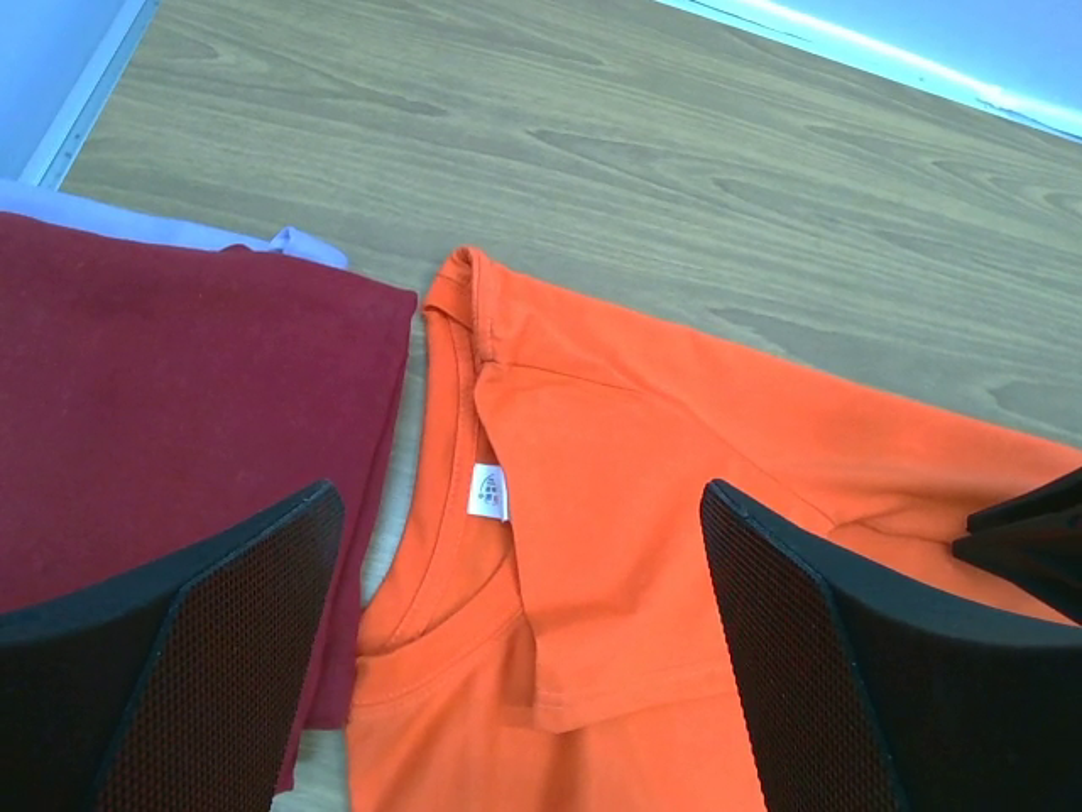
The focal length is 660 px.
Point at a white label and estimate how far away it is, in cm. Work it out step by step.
Location: (491, 486)
Edges: (488, 466), (488, 516)
Span in pixels = 516 - 466 = 50 px
Actual span ≈ 2.5 cm
Distance from the camera = focal length · actual span / span in pixels = 660 · 2.5 / 50 = 33.0 cm
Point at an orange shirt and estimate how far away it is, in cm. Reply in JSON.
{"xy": [543, 660], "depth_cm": 29.5}
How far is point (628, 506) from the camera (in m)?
0.34
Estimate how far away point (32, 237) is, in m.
0.28
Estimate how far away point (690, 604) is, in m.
0.33
